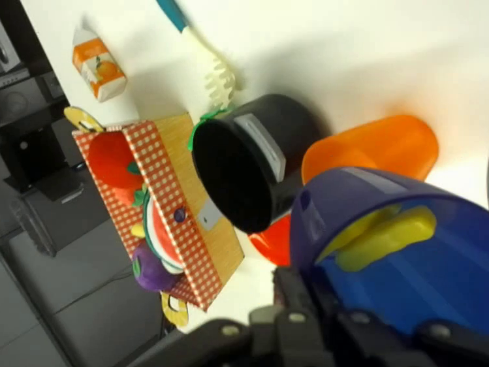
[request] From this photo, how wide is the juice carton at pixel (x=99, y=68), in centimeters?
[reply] 5.2 cm
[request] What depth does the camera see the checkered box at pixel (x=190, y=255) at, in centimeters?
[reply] 60.4 cm
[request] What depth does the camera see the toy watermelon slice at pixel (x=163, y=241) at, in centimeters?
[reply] 60.2 cm
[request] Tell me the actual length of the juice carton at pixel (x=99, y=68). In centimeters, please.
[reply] 10.8 cm
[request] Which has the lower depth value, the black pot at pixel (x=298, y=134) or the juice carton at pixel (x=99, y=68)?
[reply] the black pot
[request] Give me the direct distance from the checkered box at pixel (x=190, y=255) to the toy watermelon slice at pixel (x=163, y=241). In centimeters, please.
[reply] 3.8 cm
